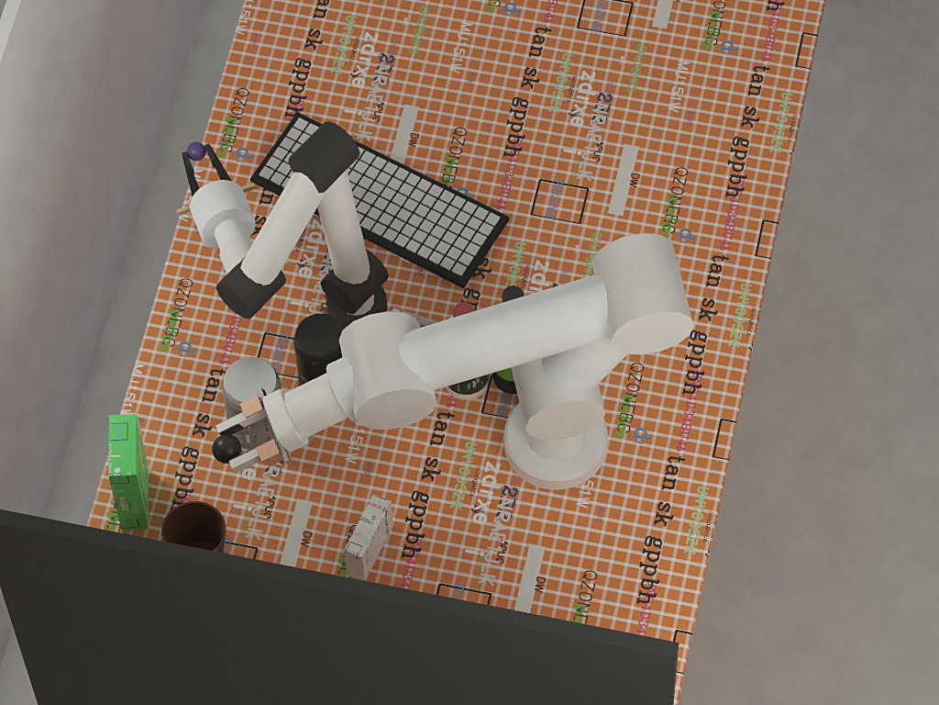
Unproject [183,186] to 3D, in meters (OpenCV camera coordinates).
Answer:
(-0.491, -0.284, 6.132)

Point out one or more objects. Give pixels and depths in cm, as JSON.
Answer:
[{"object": "keyboard", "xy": [400, 207], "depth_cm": 513.5}]

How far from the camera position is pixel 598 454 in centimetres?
492.0

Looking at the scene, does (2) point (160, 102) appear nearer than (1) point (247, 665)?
No

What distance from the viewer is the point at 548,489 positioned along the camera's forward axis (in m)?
4.935

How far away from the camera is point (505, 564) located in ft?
16.020

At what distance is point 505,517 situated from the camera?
4.917 meters

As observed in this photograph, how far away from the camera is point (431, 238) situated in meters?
5.109

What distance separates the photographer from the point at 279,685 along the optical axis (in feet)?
15.160

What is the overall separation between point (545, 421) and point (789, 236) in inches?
55.17

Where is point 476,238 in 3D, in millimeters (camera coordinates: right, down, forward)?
(10, -163, 5108)

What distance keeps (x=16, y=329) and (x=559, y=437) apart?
1.011m

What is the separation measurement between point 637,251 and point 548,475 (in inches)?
17.27

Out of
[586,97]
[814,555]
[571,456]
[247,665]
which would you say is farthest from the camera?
[814,555]

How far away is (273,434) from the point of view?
4.942 meters

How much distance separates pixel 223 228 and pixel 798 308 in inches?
55.42

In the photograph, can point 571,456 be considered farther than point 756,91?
No

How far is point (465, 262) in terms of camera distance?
16.696 ft
